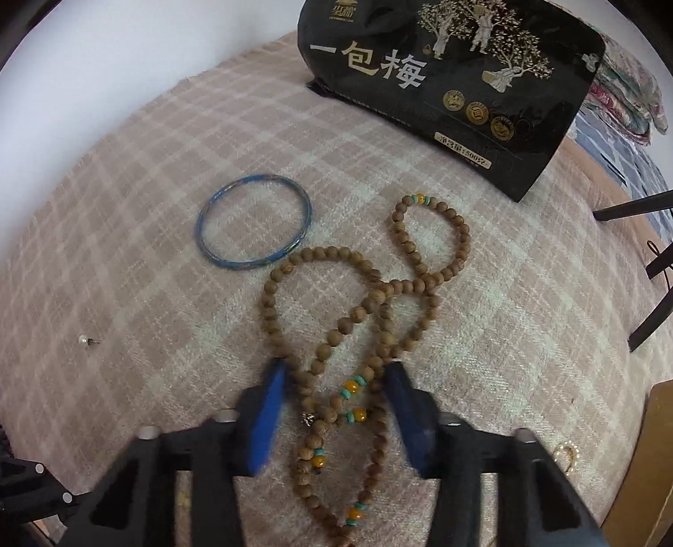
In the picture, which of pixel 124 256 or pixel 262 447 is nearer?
pixel 262 447

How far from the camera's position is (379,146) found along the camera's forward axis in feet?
0.595

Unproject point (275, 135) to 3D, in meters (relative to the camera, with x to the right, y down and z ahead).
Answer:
(-0.046, -0.108, 0.187)

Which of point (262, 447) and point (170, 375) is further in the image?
point (170, 375)

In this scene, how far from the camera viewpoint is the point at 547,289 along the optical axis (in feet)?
0.434

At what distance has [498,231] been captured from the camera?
15.0 centimetres

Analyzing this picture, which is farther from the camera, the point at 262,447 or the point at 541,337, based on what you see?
the point at 541,337

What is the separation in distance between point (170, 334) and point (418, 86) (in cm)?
22.9

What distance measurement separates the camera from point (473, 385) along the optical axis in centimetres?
11.0

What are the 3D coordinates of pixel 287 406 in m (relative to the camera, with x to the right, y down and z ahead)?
(-0.022, 0.058, 0.107)

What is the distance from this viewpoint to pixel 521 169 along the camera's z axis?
14.1cm

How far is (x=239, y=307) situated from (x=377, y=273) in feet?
0.231

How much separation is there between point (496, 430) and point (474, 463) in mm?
69

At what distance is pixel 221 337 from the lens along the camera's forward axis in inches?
4.75

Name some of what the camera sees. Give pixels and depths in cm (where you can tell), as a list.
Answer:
- black bag [455,78]: 13.6 cm
- long brown wooden bead necklace [358,316]
- blue bangle [253,228]

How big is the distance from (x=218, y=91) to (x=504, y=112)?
0.926 feet

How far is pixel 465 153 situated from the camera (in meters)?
0.168

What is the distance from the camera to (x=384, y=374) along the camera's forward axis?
0.364ft
